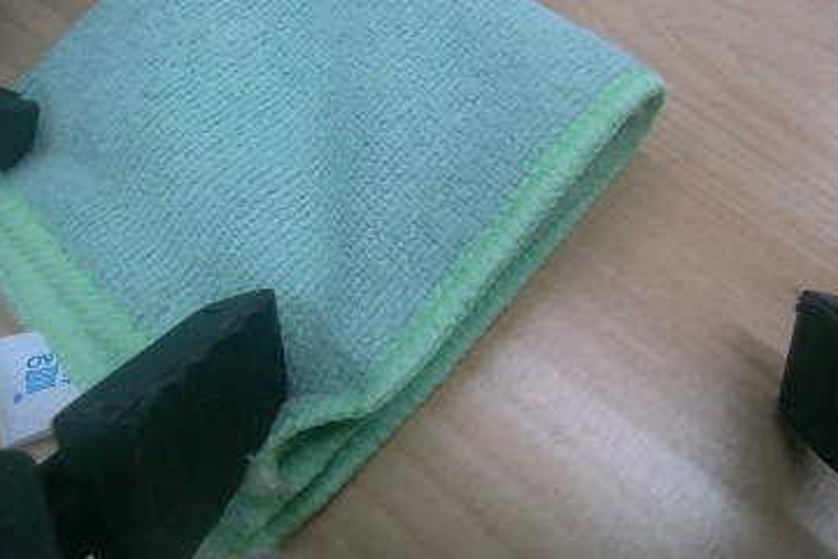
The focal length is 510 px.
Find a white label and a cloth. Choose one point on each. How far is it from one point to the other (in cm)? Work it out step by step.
White label: at (29, 378), depth ≈ 8.9 cm
Cloth: at (320, 175), depth ≈ 9.2 cm
Gap in the image plane ≈ 6.2 cm
Depth gap = 9.2 − 8.9 = 0.3 cm
Total distance = √(gap in the image plane² + depth gap²) = √(6.2² + 0.3²) = 6.2 cm
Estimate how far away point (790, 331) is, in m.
0.10
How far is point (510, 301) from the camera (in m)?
0.10
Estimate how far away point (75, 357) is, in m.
0.09
